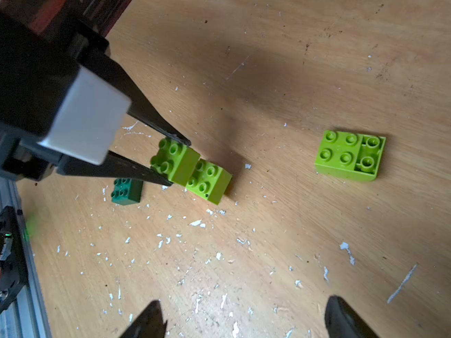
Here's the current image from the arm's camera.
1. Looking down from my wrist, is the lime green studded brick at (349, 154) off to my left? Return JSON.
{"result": false}
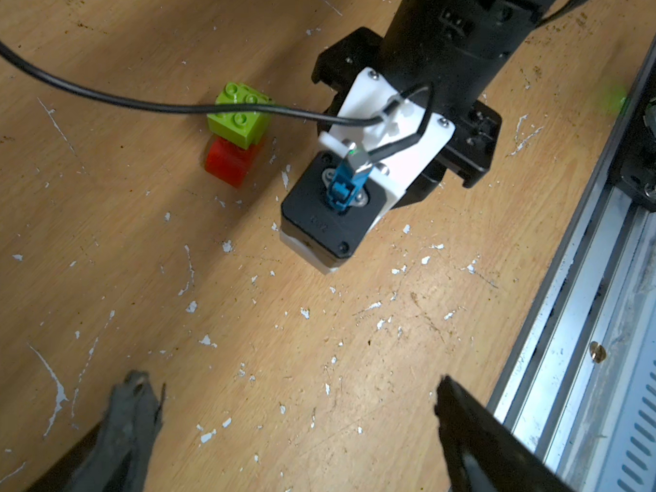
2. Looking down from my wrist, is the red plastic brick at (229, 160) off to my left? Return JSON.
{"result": true}
